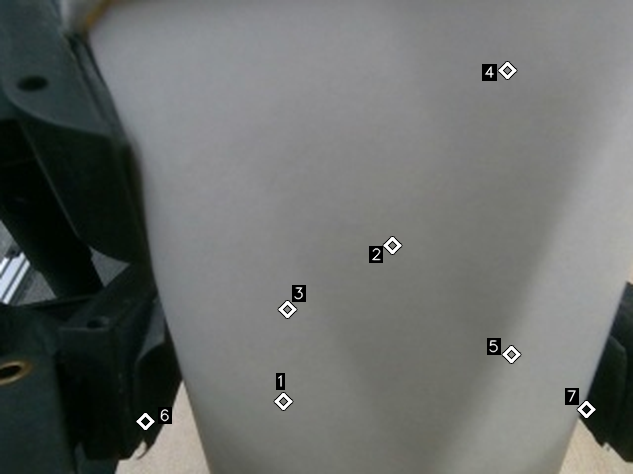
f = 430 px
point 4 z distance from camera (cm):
4.5
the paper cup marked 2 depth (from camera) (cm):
5.2
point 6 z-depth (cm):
7.1
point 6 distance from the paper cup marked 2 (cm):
5.1
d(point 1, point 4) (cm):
5.1
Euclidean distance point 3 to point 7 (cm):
6.0
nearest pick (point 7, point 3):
point 3
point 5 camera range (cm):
5.9
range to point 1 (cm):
6.2
